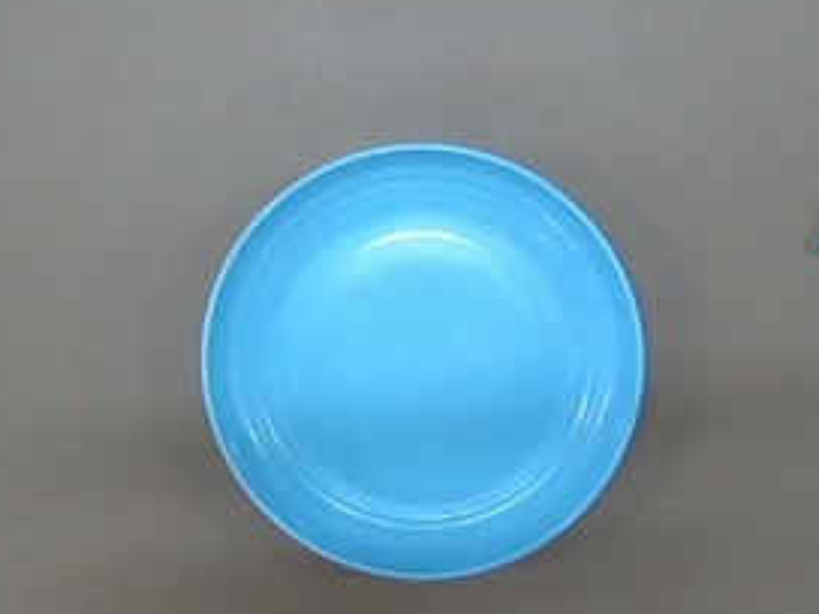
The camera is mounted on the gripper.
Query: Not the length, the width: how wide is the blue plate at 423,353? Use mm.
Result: 197 millimeters, roughly.
